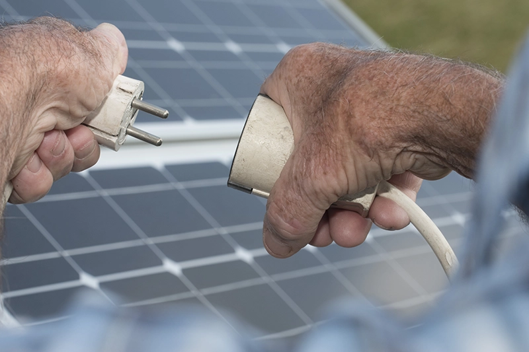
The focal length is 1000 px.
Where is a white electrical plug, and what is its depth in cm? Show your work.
Pixel: (122, 115)
Endpoints: (99, 143), (144, 84)
Size in the image = √((144 − 99)² + (143 − 84)²) = 74 px
Physical size ≈ 3.8 cm
Depth = focal length × physical size ÷ size in the image = 1000 × 3.8 ÷ 74 = 51.4 cm
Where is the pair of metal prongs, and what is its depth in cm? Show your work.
Pixel: (151, 111)
Endpoints: (146, 141), (147, 102)
Size in the image = √((147 − 146)² + (141 − 102)²) = 39 px
Physical size ≈ 2.0 cm
Depth = focal length × physical size ÷ size in the image = 1000 × 2.0 ÷ 39 = 51.3 cm
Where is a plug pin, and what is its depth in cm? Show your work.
Pixel: (149, 108)
Endpoints: (132, 102), (168, 115)
Size in the image = √((168 − 132)² + (115 − 102)²) = 38 px
Physical size ≈ 2.0 cm
Depth = focal length × physical size ÷ size in the image = 1000 × 2.0 ÷ 38 = 52.6 cm
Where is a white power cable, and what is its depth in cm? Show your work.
Pixel: (422, 226)
Endpoints: (384, 181), (457, 267)
Size in the image = √((457 − 384)² + (267 − 181)²) = 113 px
Physical size ≈ 5.7 cm
Depth = focal length × physical size ÷ size in the image = 1000 × 5.7 ÷ 113 = 50.4 cm
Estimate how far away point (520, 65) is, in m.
0.289
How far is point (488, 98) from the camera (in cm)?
46.7
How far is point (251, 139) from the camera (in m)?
0.503
